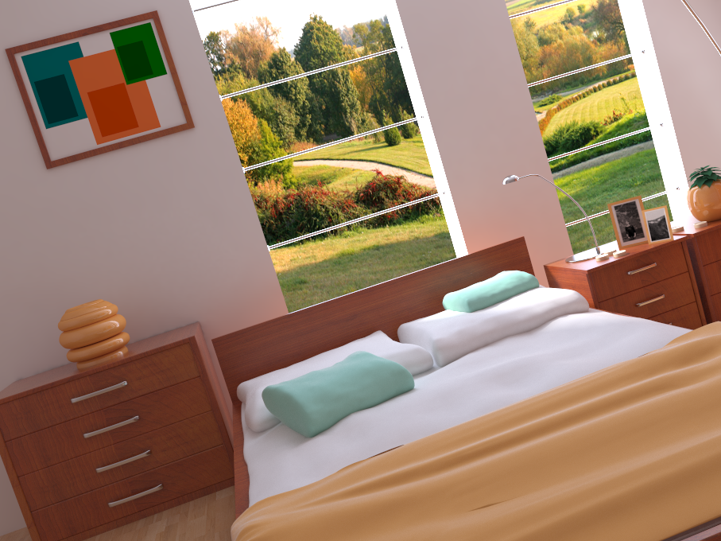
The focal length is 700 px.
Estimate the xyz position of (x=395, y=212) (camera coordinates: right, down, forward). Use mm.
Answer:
(267, -441, 5397)

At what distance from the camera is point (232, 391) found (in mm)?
2930

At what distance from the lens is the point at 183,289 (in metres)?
3.11

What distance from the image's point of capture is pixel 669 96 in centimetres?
349

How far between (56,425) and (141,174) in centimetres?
109

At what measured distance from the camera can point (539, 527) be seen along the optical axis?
1.23 m

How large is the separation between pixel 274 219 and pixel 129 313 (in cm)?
225

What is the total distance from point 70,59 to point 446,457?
237 cm

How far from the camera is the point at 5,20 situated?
2912mm

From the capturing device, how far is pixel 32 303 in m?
3.00

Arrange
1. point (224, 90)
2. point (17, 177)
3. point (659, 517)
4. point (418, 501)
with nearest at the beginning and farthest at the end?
point (659, 517)
point (418, 501)
point (17, 177)
point (224, 90)

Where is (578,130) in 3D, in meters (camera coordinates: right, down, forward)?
(1.64, -1.06, 5.33)

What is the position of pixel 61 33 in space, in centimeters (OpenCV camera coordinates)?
(-126, -100, 295)

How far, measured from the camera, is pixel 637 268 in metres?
2.75

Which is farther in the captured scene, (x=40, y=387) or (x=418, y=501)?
(x=40, y=387)

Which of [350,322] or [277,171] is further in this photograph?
[277,171]

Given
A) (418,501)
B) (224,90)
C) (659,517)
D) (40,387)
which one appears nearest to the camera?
(659,517)

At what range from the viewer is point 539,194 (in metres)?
3.40

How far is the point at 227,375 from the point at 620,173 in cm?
367

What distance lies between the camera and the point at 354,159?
5325 millimetres

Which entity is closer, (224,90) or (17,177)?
(17,177)

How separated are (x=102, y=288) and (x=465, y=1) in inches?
82.5

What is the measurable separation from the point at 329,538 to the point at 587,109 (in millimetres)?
4594
